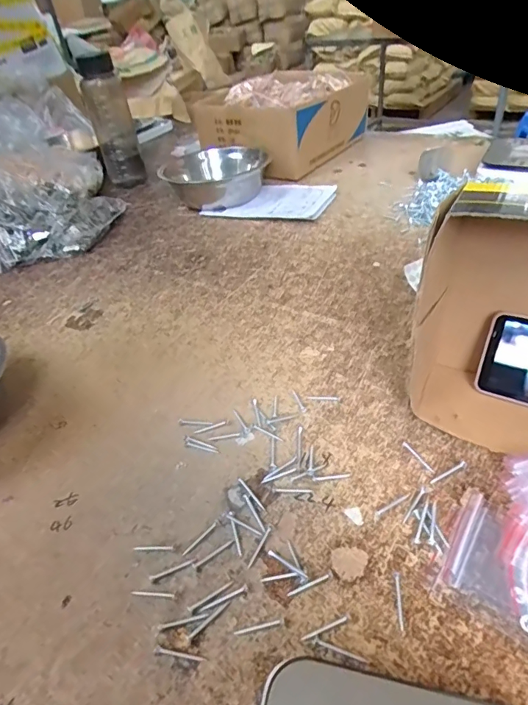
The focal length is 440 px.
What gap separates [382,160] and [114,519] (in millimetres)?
878

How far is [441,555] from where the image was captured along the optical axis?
1.013ft

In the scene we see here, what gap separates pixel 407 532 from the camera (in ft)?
1.066

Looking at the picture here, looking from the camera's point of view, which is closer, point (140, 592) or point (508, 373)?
point (140, 592)

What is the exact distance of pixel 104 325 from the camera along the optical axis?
1.857 ft

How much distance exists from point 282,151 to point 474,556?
766 millimetres

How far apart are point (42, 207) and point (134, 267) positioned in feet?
0.628

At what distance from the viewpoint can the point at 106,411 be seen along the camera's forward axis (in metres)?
0.450

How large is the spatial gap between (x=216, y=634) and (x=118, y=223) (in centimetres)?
70.9

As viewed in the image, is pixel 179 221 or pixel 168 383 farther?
pixel 179 221

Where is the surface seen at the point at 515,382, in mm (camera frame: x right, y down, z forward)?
(226, 27, 397)

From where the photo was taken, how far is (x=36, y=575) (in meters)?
0.327

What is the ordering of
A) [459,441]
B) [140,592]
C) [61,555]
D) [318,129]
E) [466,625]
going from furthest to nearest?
[318,129] → [459,441] → [61,555] → [140,592] → [466,625]

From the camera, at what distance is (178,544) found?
0.334 meters

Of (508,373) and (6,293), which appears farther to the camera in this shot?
(6,293)

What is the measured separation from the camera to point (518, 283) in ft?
1.274

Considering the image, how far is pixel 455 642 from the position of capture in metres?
0.271

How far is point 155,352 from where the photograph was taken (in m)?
0.514

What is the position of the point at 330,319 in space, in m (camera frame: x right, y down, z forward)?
(0.081, -0.040, 0.535)

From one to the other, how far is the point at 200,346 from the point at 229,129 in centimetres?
59.4

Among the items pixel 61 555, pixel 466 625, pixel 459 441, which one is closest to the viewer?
pixel 466 625

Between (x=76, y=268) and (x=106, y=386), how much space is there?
306 mm

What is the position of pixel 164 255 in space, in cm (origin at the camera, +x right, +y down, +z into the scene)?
(-15.8, -15.4, 70.1)
